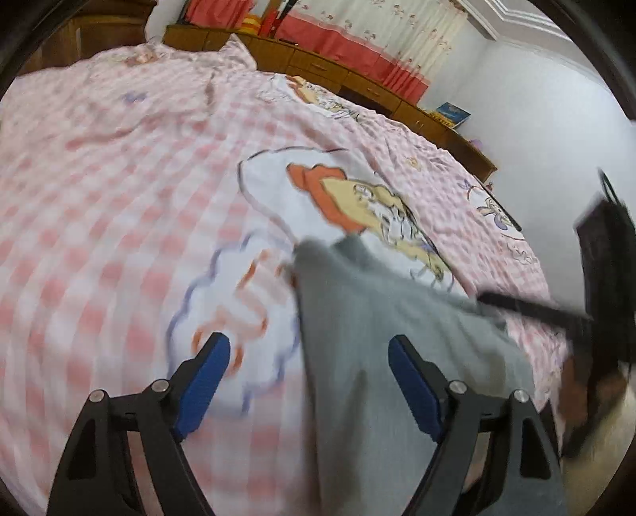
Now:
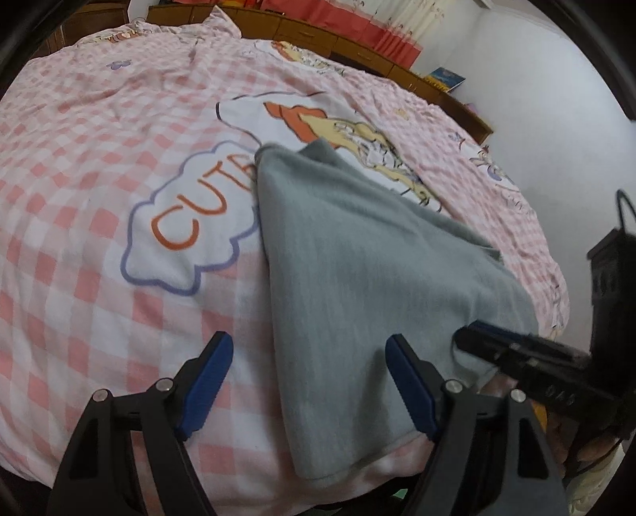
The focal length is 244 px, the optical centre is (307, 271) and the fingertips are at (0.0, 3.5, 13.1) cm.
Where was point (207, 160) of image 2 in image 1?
[240, 260]
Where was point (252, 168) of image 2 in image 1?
[287, 270]
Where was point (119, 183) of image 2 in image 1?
[146, 284]
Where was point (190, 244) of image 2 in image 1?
[236, 367]
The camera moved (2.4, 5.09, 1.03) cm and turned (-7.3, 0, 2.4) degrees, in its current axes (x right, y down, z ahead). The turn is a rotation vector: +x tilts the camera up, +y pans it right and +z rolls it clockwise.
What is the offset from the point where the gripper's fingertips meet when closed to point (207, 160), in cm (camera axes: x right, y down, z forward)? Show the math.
In image 1: (240, 260)
Lens distortion: too large to triangulate
Depth by eye: about 15.3 cm
Right of the camera: about -7.3 cm
Down from the camera: about -8.1 cm
Offset = (right, down, depth) - fingertips = (-7.3, -8.1, 15.3) - (0.0, 3.5, 13.1) = (-7.3, -11.6, 2.2) cm
Between the fingers? no
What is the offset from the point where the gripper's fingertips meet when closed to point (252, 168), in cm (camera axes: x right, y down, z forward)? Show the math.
In image 1: (287, 270)
Lens distortion: too large to triangulate
Depth by eye: about 16.3 cm
Right of the camera: about -4.0 cm
Down from the camera: about -7.4 cm
Offset = (right, down, depth) - fingertips = (-4.0, -7.4, 16.3) - (0.0, 3.5, 13.1) = (-4.0, -10.9, 3.2) cm
Between the fingers? no
